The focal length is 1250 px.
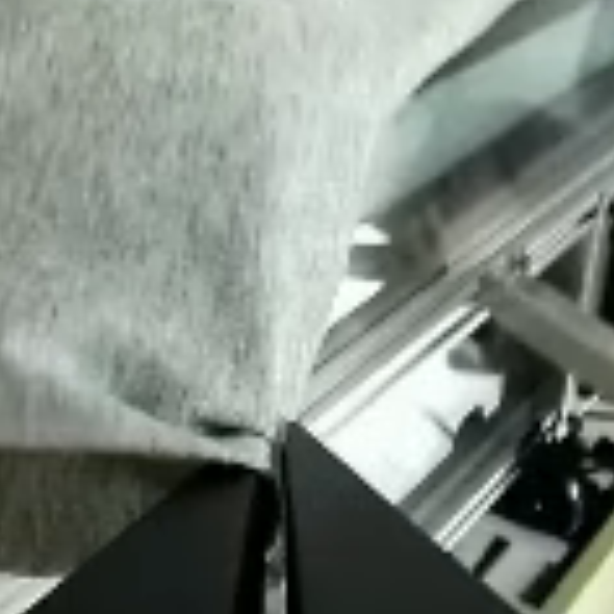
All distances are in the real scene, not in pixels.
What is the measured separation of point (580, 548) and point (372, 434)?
0.35 metres

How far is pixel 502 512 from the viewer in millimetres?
676

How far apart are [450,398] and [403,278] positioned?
9.5cm

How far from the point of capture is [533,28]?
524 millimetres

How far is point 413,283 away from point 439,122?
0.244 ft

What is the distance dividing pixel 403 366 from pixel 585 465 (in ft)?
0.94

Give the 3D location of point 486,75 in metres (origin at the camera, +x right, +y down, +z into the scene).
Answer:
(0.072, -0.093, 0.502)

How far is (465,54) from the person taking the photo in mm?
479

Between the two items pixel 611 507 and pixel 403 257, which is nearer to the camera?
pixel 403 257

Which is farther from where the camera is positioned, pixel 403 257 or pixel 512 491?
pixel 512 491

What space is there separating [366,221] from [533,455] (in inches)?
10.09

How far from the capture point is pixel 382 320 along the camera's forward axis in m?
0.51

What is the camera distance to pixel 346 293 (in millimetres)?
474

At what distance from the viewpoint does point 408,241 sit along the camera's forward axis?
0.50 metres

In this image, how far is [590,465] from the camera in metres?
0.77

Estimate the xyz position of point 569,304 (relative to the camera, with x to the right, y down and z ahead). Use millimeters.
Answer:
(110, -1, 528)

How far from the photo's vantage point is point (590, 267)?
25.31 inches

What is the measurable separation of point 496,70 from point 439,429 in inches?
6.92

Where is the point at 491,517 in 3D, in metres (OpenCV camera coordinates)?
(0.098, 0.112, 0.670)

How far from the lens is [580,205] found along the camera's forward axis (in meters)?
0.61
